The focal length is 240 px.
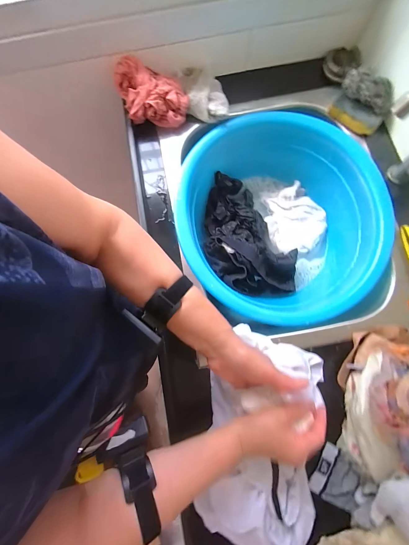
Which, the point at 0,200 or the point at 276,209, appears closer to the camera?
the point at 0,200

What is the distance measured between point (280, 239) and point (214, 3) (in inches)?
19.41

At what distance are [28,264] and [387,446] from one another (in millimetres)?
489

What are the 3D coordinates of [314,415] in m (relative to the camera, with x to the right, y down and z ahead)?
(0.159, 0.209, 0.352)

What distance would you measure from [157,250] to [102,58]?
478 mm

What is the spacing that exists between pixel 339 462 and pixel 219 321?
33.6 cm

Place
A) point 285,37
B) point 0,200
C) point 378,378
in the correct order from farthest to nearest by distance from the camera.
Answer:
1. point 285,37
2. point 378,378
3. point 0,200

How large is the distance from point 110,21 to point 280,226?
1.813ft

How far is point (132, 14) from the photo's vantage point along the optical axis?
450 mm

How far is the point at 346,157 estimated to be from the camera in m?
0.535

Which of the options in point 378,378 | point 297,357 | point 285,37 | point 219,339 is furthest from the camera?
point 285,37

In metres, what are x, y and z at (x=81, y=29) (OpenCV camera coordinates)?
(-0.232, -0.457, 0.455)

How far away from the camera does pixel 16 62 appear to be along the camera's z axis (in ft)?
1.605

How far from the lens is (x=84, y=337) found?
21.7 centimetres

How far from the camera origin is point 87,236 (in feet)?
0.840

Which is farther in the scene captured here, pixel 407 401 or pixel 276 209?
pixel 276 209

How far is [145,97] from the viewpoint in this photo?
1.654 ft

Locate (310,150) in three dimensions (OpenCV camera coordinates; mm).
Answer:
(254, -294, 582)

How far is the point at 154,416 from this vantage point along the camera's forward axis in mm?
916

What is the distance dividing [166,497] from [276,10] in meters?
0.832

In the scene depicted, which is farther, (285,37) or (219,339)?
(285,37)

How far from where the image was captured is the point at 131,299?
1.005ft

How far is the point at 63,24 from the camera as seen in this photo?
447mm
